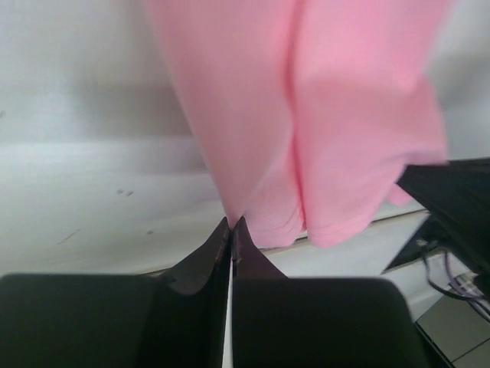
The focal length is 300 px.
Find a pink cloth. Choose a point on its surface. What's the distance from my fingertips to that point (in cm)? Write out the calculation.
Where the fingertips would meet: at (232, 220), depth ≈ 14.9 cm
Pink cloth: at (308, 101), depth ≈ 16.7 cm
Forward = object depth - fingertip depth = 16.7 - 14.9 = 1.8 cm
Right of the fingertips ≈ 4.2 cm
Down from the fingertips ≈ -6.4 cm
Total distance = √(forward² + right² + down²) = √(1.8² + 4.2² + (-6.4)²) = 7.9 cm
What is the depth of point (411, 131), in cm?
17.9
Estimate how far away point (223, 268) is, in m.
0.083
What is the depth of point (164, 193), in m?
0.194
